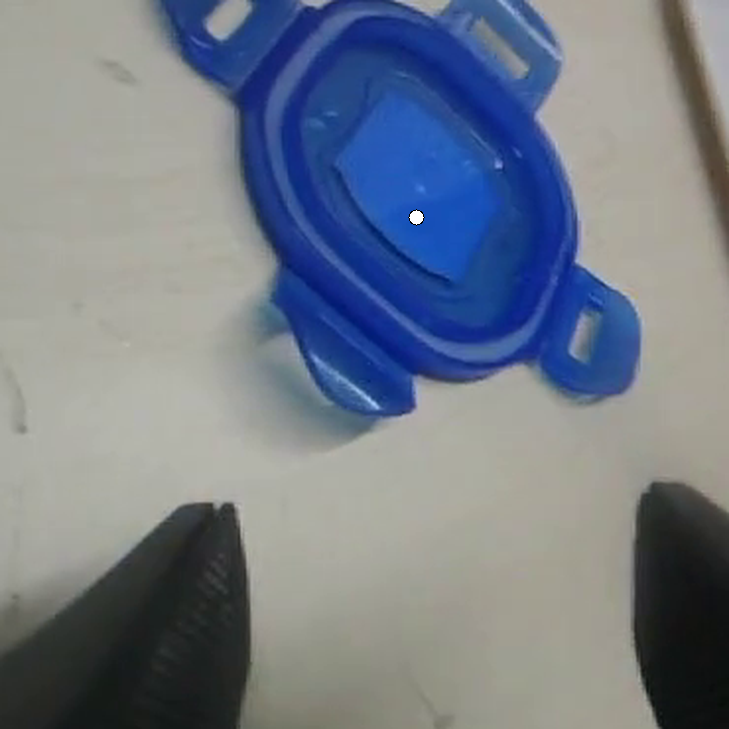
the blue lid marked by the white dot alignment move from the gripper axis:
0.005 meters left / 0.025 meters up
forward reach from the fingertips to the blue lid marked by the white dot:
0.103 meters
